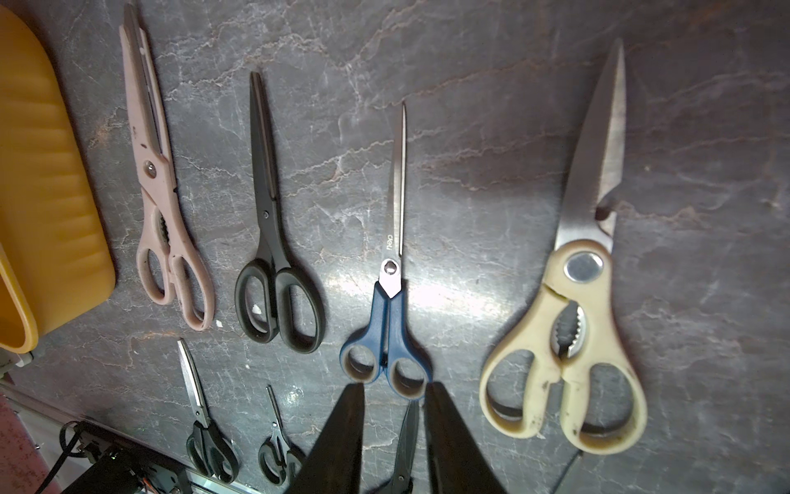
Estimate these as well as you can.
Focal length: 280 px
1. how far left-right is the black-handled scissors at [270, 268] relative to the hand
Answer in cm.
Maybe 8.6 cm left.
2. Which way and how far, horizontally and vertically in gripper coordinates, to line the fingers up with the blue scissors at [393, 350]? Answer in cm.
You'd move 0.1 cm right and 5.3 cm down.
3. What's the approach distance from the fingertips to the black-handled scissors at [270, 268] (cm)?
About 10.4 cm along the axis.
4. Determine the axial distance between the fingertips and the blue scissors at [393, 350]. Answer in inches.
2.8 in or so.
